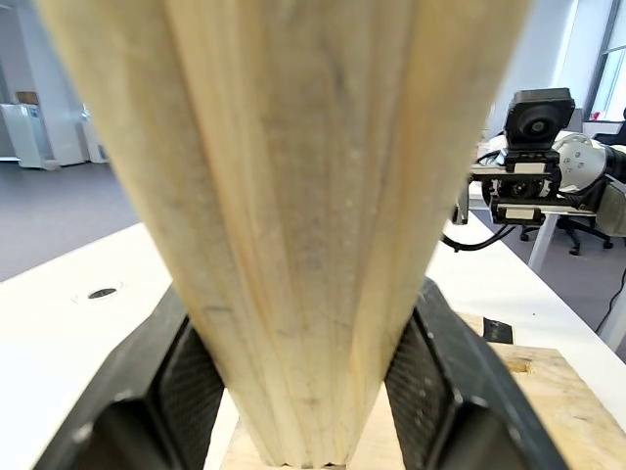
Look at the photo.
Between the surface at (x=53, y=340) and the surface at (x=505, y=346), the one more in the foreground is the surface at (x=505, y=346).
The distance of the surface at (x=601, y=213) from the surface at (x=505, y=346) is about eight inches.
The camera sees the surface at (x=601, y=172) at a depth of twelve inches.
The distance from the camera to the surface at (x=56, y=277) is sixteen inches.
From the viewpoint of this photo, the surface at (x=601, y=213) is thirteen inches away.
